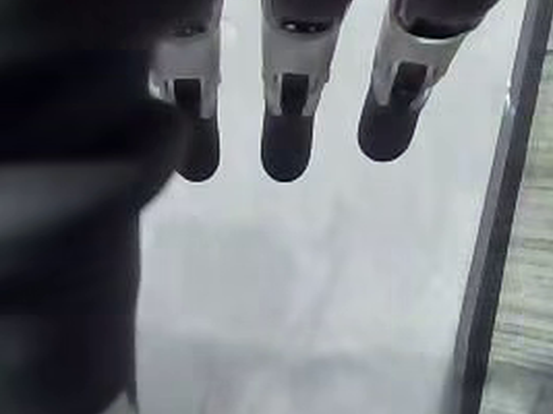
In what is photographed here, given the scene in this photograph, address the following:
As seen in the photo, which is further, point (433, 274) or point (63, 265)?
point (433, 274)

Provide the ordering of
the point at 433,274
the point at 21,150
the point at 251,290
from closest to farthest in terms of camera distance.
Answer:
the point at 21,150, the point at 251,290, the point at 433,274

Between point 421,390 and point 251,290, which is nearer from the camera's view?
point 251,290

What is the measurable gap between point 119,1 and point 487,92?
55.2 cm

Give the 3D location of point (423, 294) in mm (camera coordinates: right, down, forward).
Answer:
(119, 73, 520)

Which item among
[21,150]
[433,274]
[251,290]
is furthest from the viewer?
[433,274]

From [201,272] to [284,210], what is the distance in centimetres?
7.1

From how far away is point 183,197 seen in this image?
12.36 inches

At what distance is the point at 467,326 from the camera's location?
594 mm

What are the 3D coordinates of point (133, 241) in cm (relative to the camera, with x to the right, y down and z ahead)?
(-1.4, 0.3, 6.1)

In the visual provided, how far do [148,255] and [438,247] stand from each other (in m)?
0.30

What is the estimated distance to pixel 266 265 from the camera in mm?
366

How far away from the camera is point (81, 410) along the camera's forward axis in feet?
0.18

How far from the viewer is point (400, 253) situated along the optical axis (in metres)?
0.48

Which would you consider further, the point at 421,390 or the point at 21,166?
the point at 421,390

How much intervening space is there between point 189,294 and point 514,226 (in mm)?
444

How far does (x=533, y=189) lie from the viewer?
660 millimetres

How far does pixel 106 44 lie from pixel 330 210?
361mm

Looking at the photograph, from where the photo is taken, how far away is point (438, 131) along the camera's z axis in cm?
50.6

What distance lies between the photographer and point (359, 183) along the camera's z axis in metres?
0.43

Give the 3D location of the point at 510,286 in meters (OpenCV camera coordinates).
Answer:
(0.236, 0.083, 0.652)

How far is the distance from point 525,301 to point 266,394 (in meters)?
0.37

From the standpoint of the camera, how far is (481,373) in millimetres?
636
